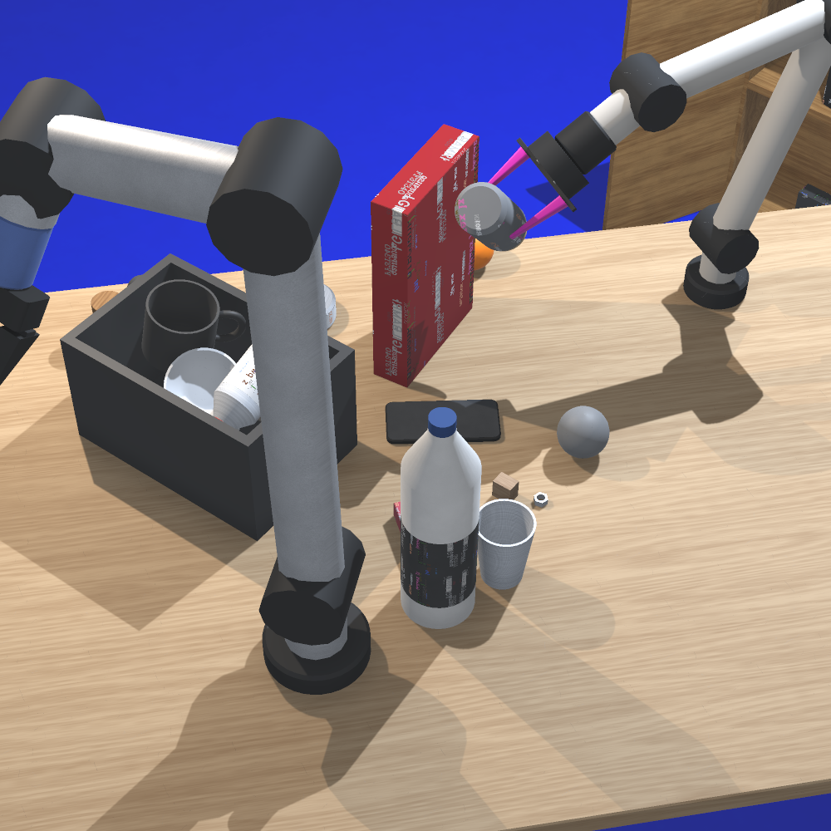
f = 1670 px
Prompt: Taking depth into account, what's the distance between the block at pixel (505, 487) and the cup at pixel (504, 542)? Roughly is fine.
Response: 0.1 meters.

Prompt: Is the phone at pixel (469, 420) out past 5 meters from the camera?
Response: No.

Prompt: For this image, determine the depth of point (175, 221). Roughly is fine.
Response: 3.8 meters.

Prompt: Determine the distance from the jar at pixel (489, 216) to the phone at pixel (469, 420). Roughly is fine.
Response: 0.3 meters.

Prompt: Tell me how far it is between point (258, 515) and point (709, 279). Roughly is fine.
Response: 0.7 meters.

